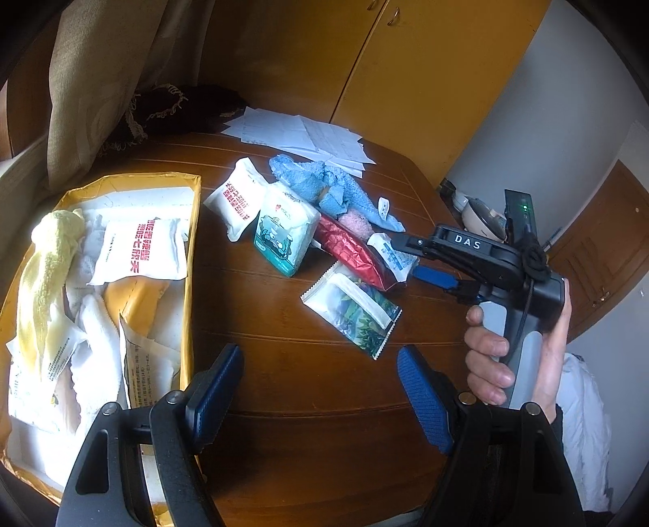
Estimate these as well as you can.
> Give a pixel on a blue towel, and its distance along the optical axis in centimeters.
[324, 186], 28.6 cm
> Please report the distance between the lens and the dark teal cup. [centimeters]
I can't tell, because I don't see any dark teal cup.
